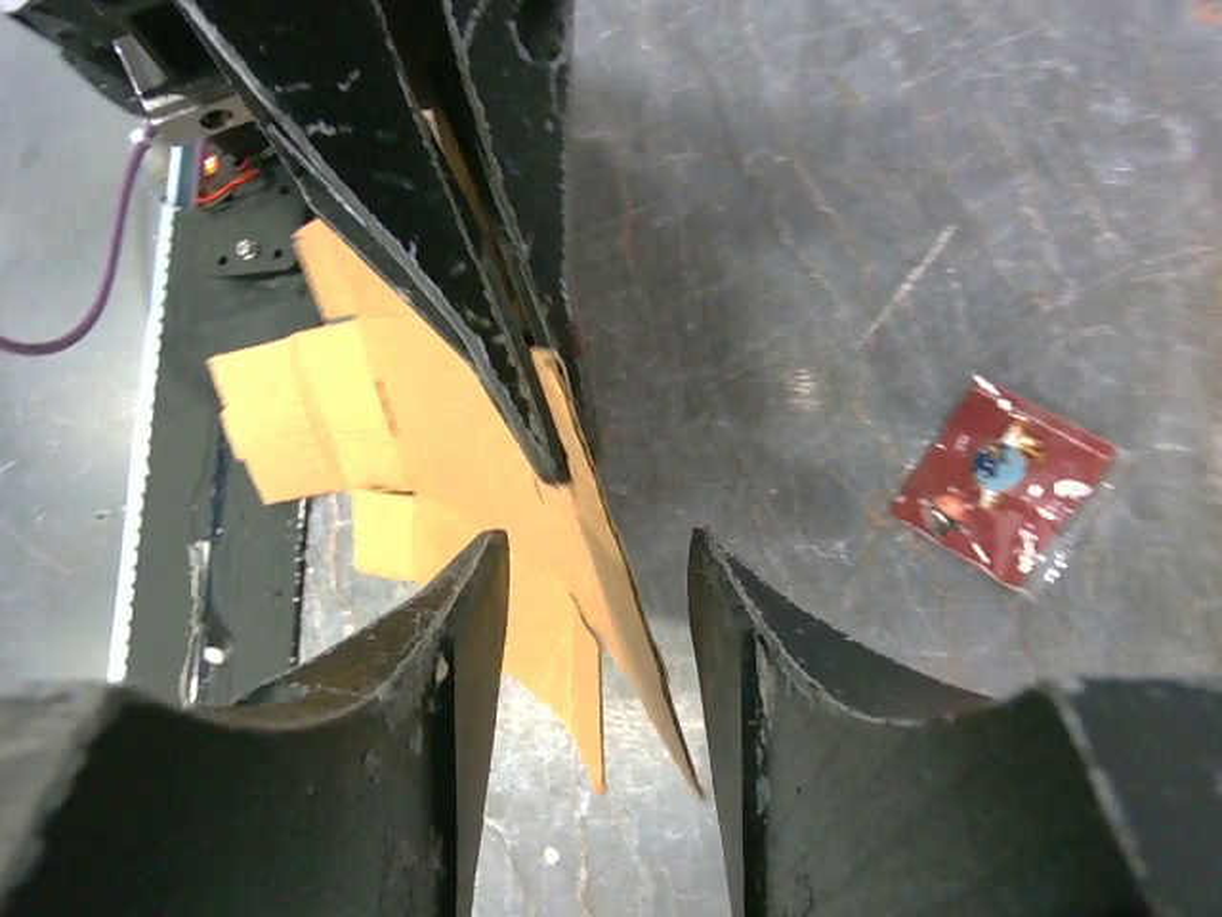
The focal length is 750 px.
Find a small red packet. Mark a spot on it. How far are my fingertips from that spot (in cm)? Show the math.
Where the fingertips would meet: at (596, 551), depth ≈ 14.9 cm
Small red packet: at (1007, 472), depth ≈ 30.7 cm
Forward = object depth - fingertip depth = 30.7 - 14.9 = 15.8 cm
Right of the fingertips ≈ 16.8 cm
Down from the fingertips ≈ -1.3 cm
Straight-line distance = sqrt(forward^2 + right^2 + down^2) = sqrt(15.8^2 + 16.8^2 + (-1.3)^2) = 23.1 cm
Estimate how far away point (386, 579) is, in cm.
39.4
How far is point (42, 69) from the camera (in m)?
0.528
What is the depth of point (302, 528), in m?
0.413
